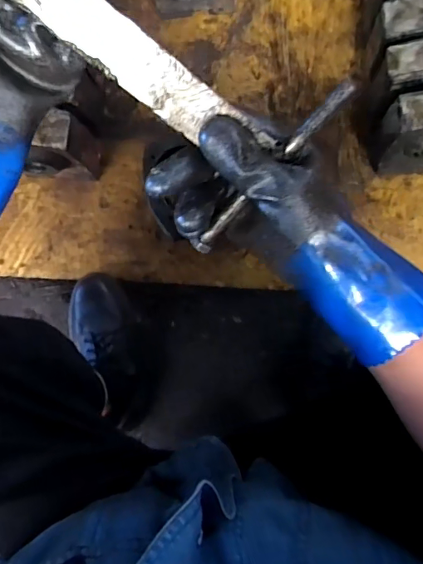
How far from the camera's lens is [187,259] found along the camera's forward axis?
0.852m

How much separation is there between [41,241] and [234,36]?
0.542 metres

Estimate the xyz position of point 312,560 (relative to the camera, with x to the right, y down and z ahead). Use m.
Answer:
(0.073, 0.201, 0.358)

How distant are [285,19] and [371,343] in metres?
0.781

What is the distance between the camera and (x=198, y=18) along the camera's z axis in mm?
871

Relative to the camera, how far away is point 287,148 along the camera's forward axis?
0.992 feet

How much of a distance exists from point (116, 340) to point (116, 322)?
32 mm

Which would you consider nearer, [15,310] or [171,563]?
[171,563]

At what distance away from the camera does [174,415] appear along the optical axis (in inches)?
33.09

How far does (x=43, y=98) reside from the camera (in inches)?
13.23

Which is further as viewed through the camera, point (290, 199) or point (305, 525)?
point (305, 525)

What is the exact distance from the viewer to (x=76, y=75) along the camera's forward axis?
347 millimetres

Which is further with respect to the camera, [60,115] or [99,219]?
[99,219]

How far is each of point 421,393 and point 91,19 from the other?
32.3 centimetres

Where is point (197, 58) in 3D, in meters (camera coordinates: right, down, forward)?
(-0.028, -0.431, 0.875)

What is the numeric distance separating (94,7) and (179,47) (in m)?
0.672

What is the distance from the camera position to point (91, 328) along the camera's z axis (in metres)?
0.800

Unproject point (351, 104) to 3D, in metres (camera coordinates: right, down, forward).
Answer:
(0.257, -0.327, 0.847)

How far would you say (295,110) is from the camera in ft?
2.850

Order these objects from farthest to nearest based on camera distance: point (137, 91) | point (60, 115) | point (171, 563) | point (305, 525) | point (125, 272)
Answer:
point (125, 272) > point (60, 115) > point (305, 525) > point (137, 91) > point (171, 563)

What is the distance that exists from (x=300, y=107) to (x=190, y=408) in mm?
587

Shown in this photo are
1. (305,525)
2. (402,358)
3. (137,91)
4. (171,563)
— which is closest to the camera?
(171,563)

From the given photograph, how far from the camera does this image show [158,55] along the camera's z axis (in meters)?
0.278
